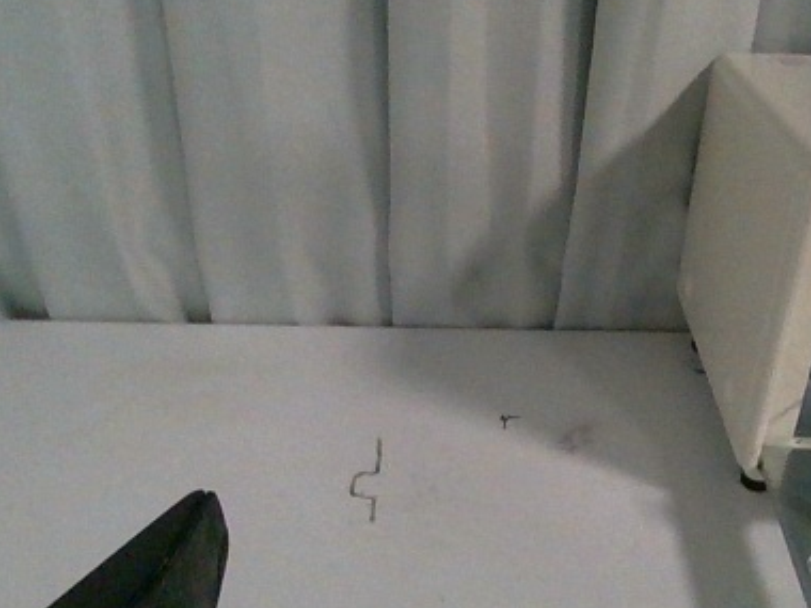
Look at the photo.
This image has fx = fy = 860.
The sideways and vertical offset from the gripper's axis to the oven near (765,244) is 13.6 centimetres to the right and 11.0 centimetres down.
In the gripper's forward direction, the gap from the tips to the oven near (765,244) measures 30.9 centimetres.
